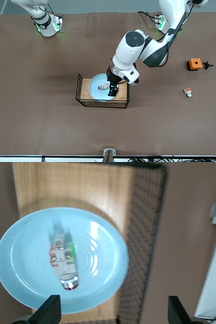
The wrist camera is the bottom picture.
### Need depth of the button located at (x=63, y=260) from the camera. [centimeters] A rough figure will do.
Around 28 centimeters

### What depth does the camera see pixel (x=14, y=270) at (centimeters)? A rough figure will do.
Around 28 centimeters

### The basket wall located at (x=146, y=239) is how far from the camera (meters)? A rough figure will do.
Around 0.22 meters

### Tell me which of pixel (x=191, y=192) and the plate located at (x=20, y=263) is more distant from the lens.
Pixel (x=191, y=192)

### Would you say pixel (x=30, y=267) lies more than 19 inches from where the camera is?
No

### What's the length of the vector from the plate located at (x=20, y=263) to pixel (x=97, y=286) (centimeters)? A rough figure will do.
Around 12 centimeters

